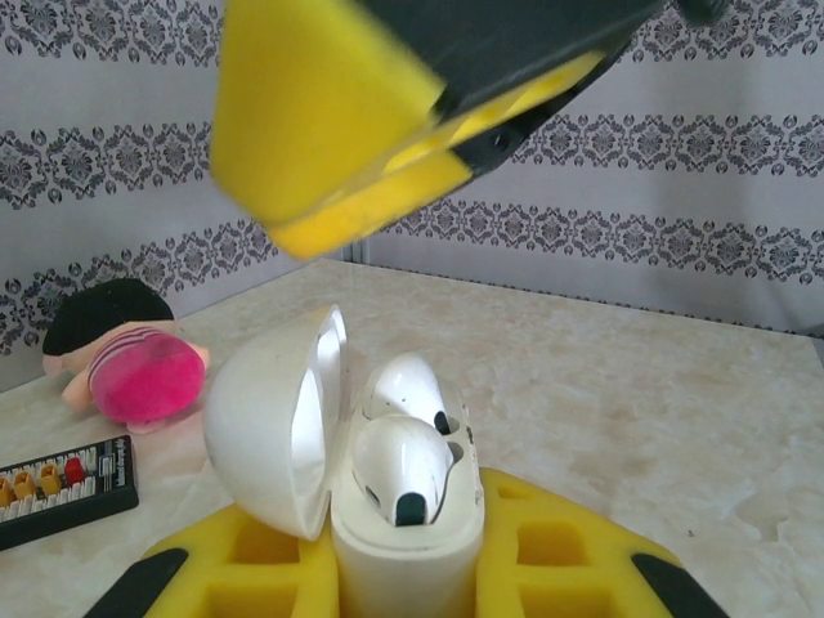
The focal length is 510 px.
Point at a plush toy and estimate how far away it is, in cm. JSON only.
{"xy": [110, 335], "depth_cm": 45.3}
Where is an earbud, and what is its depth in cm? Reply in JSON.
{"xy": [402, 457], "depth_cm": 6.4}
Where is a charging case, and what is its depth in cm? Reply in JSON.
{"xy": [285, 417], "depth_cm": 6.1}
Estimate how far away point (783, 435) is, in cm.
41.0
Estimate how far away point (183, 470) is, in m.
0.382
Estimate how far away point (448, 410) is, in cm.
8.2
